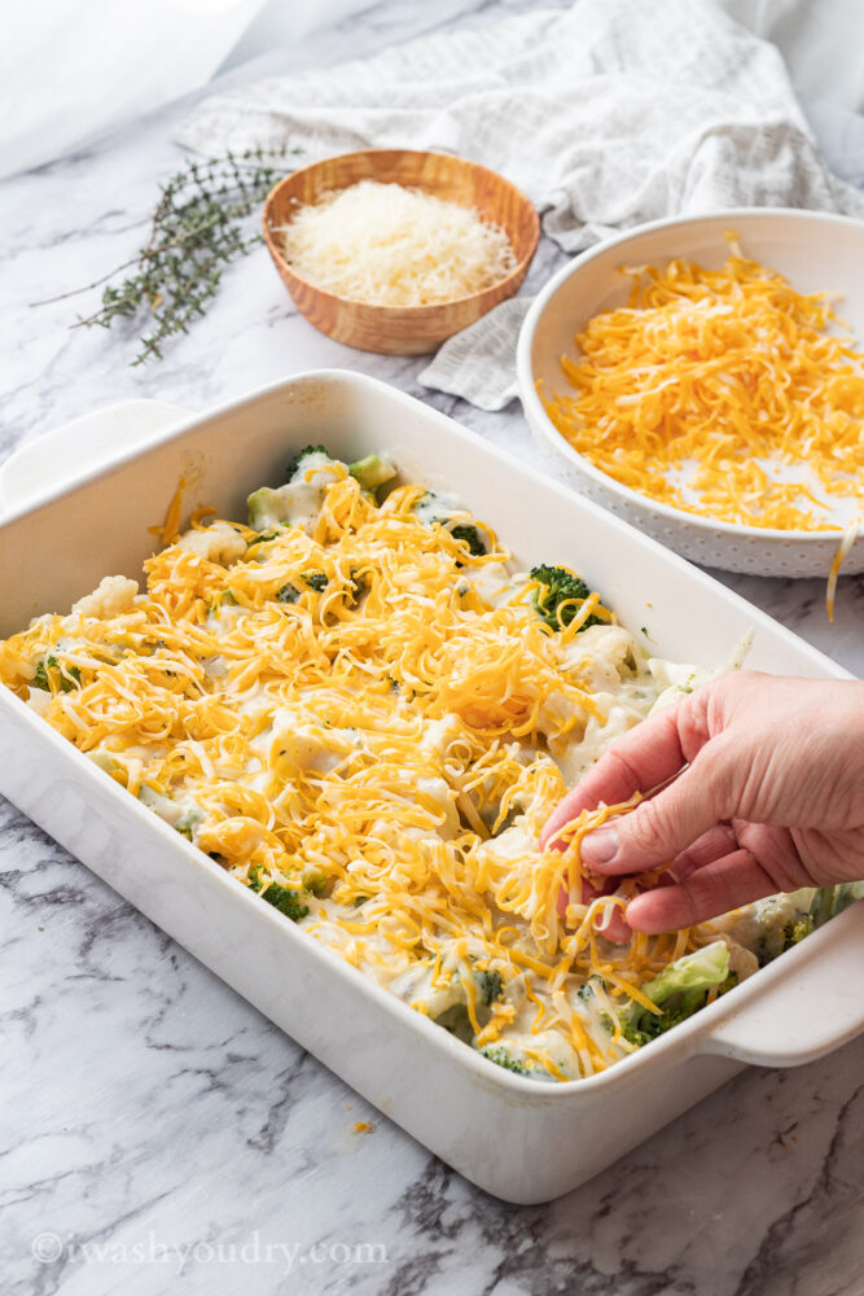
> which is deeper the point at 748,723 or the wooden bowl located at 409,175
wooden bowl located at 409,175
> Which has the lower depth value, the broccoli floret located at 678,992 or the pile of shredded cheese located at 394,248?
broccoli floret
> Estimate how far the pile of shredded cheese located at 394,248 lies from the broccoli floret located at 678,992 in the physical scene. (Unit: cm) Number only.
46
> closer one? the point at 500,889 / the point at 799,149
point at 500,889
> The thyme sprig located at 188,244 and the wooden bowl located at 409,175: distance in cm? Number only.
12
